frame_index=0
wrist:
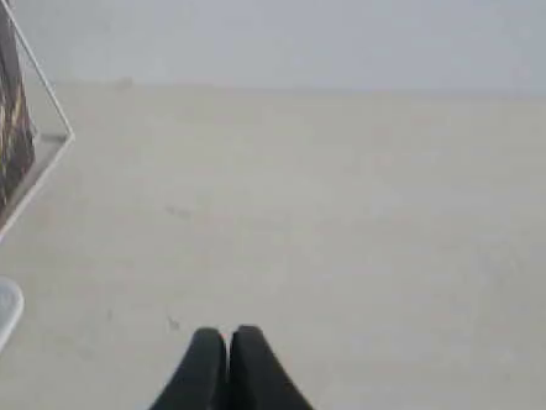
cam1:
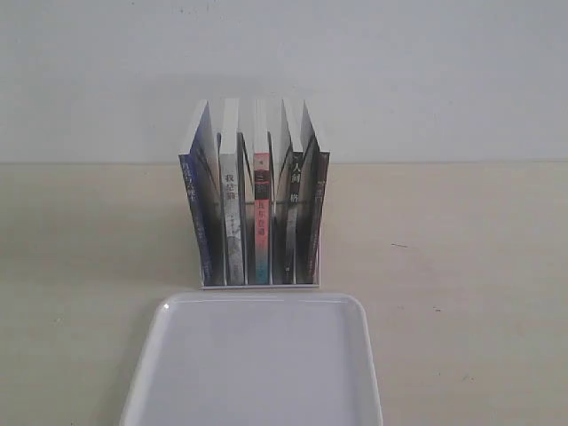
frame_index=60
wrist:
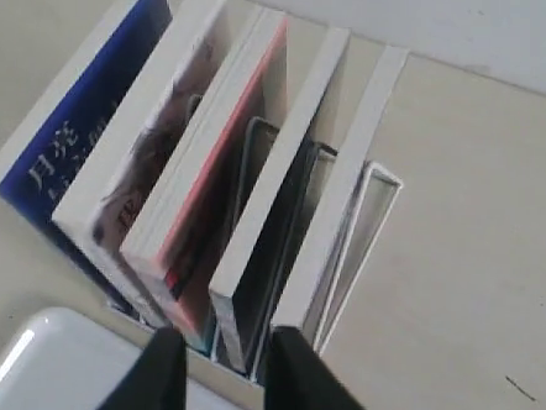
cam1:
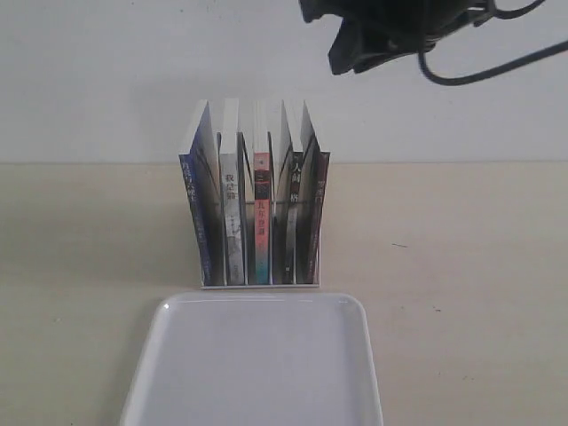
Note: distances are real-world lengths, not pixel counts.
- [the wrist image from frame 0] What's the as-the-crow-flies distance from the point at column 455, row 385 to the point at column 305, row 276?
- Approximately 0.118m
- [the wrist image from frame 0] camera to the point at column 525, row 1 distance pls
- Approximately 0.596m
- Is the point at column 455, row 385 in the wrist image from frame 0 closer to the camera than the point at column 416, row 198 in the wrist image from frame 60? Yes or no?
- Yes
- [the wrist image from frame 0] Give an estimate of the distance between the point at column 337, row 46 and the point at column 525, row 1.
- Approximately 0.176m
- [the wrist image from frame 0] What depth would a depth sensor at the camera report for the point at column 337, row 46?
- Approximately 0.635m
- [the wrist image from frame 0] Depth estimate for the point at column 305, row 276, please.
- Approximately 0.418m
